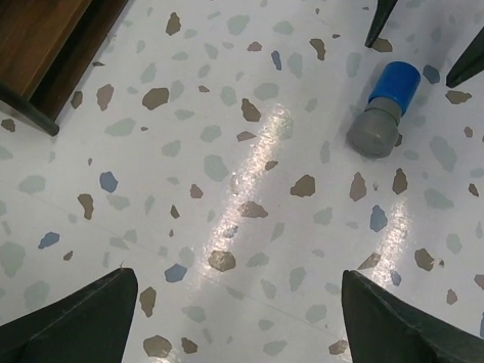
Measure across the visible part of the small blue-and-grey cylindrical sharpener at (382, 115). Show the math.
Actual size ≈ 7.0 cm
Opposite edges: (363, 154), (409, 64)
Size in pixels = √((409 - 363)² + (154 - 64)²) = 101 px
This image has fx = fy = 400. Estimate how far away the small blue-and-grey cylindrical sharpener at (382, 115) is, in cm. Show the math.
Depth = focal length · actual size / size in pixels = 400 · 7.0 / 101 = 27.7 cm
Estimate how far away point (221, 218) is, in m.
0.28
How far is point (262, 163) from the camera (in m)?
0.29
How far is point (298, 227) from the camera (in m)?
0.28
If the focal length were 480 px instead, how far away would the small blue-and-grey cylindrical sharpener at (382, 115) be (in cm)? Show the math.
Depth = focal length · actual size / size in pixels = 480 · 7.0 / 101 = 33.3 cm
